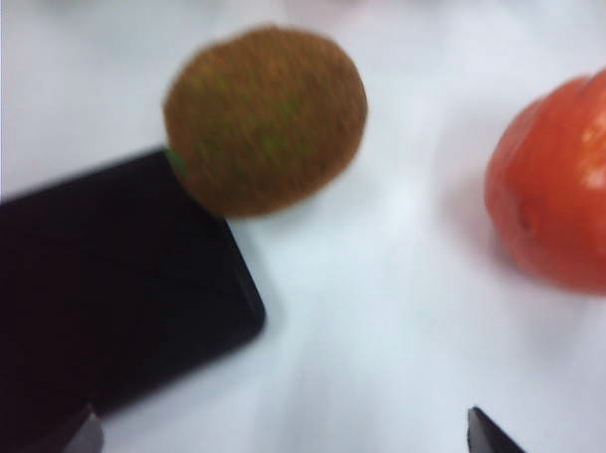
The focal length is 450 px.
<question>Moving sideways at a steady speed, the black phone seen at (126, 285) would exit the picture slowest by heading which way, left or right?</question>
<answer>right</answer>
<question>If this image were rotated 180 degrees, on which side of the black phone seen at (126, 285) would the brown fuzzy kiwi seen at (266, 108) be, right or left?</question>
<answer>left</answer>
<question>Assuming x increases rightward, does the orange-red round fruit seen at (560, 188) have a larger x-coordinate than the image's centre pixel?</question>
<answer>yes</answer>
<question>Suppose I mirror this picture across its horizontal axis. Would the orange-red round fruit seen at (560, 188) then appear on the right or left?</question>
<answer>right</answer>
